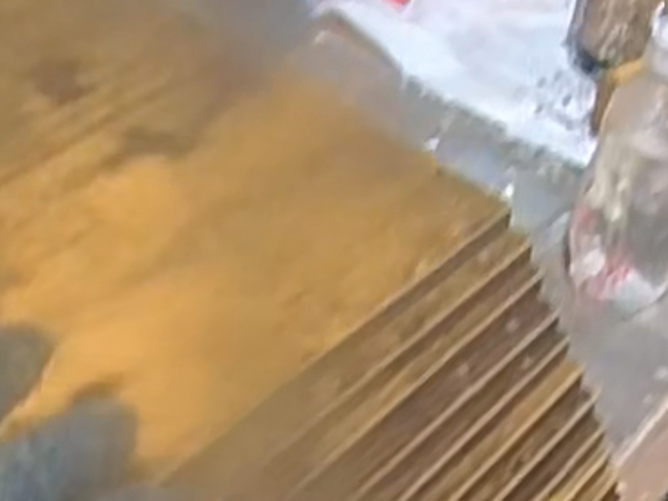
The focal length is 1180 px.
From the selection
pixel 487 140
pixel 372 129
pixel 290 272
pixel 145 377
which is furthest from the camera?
pixel 487 140

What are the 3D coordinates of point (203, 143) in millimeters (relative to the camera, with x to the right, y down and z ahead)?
(-52, -43, 479)

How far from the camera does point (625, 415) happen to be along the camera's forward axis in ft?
2.001

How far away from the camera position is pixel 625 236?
0.614 m

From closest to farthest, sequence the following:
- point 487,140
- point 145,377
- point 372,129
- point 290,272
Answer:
point 145,377 → point 290,272 → point 372,129 → point 487,140

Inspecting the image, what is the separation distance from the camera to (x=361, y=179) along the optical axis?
0.466 metres

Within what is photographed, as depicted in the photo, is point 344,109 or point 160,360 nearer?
point 160,360

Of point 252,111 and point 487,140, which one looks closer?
point 252,111

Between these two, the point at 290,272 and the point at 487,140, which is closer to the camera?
the point at 290,272

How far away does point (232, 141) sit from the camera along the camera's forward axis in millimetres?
481

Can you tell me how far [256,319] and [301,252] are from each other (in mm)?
36

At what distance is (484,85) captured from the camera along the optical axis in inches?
32.78

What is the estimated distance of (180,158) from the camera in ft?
1.548

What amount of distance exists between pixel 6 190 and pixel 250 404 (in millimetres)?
136

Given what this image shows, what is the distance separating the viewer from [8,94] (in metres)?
0.495

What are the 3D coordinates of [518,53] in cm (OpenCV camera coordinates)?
(13.9, -14.8, 87.6)

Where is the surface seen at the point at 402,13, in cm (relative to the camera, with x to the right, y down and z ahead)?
(5.1, -17.7, 87.7)

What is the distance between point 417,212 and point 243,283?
0.240 feet

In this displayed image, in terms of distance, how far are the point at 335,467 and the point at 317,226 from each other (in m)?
0.091

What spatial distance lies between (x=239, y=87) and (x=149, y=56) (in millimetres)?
44

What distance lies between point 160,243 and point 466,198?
0.116 meters

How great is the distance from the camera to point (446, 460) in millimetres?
440

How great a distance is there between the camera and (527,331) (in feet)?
1.516
